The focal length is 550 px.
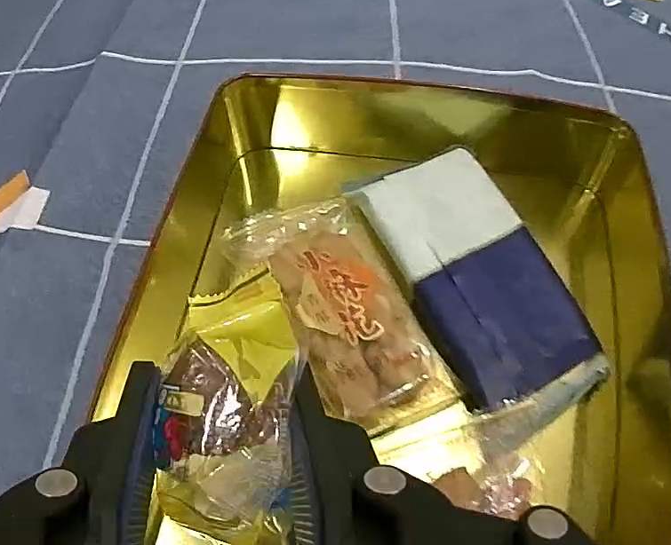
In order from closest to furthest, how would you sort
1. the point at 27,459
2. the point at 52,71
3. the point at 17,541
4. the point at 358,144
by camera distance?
the point at 17,541
the point at 27,459
the point at 358,144
the point at 52,71

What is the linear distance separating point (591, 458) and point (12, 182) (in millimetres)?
300

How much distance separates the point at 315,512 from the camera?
0.253 feet

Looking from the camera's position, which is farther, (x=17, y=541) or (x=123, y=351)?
(x=123, y=351)

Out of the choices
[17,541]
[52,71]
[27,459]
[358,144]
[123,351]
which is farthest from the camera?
[52,71]

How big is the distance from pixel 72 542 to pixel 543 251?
0.208m

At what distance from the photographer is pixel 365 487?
0.080m

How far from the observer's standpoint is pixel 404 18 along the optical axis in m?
0.306

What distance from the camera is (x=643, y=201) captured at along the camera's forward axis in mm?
186

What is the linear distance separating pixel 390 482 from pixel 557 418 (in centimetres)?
13.5

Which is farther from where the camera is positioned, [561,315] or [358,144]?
[358,144]

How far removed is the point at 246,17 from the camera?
31.2 centimetres

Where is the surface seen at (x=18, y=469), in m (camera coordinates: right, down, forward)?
(-0.119, 0.080, 0.178)

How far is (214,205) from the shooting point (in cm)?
21.7

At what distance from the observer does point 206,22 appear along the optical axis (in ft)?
1.020

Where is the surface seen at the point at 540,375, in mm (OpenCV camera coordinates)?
(73, 36, 182)

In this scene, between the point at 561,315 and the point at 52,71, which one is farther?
the point at 52,71

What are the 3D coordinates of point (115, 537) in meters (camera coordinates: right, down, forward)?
(-0.029, 0.039, 0.067)

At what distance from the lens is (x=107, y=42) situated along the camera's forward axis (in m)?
0.309

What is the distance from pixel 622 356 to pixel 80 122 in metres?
0.284

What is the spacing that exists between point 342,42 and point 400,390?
0.674ft

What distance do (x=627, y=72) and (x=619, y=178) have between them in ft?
0.419

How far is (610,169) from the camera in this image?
0.212 m
